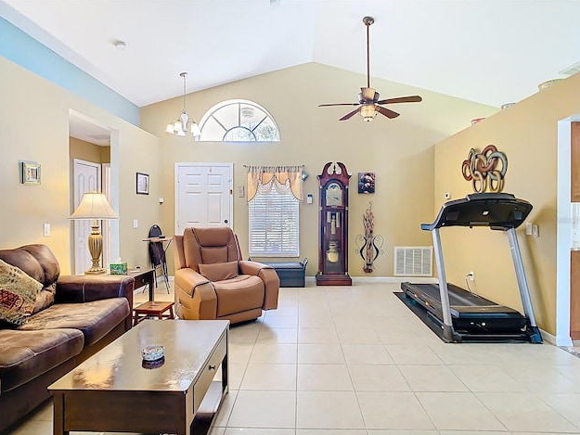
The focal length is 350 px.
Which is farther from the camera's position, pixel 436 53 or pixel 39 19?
pixel 436 53

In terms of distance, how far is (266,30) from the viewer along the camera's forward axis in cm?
473

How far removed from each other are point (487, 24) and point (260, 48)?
118 inches

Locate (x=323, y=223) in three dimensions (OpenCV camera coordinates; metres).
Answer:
(0.59, 0.11, 6.14)

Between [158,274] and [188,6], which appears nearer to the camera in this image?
[188,6]

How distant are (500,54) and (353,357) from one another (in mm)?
4074

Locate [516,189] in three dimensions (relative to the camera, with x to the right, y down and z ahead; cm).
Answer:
(251, -31, 385)

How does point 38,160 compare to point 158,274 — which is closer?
point 38,160

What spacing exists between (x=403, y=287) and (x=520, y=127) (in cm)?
264

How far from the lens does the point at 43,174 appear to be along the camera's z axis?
355 cm

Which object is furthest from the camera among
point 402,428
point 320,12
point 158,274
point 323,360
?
point 158,274

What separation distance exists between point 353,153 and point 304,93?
140cm

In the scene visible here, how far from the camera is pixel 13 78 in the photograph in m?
3.15

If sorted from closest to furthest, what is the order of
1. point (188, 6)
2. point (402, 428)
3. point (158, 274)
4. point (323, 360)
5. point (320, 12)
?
point (402, 428) → point (323, 360) → point (188, 6) → point (320, 12) → point (158, 274)

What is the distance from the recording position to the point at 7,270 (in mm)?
2536

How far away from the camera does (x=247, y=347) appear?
10.8 ft

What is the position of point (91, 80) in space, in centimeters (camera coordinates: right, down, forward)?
(-273, -189, 483)

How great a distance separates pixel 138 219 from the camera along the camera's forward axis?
5621 millimetres

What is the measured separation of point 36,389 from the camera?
2.12 meters

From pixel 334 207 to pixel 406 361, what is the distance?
3.43 meters

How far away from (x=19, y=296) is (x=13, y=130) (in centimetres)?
162

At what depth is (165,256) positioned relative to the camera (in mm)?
6346

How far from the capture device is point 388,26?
179 inches
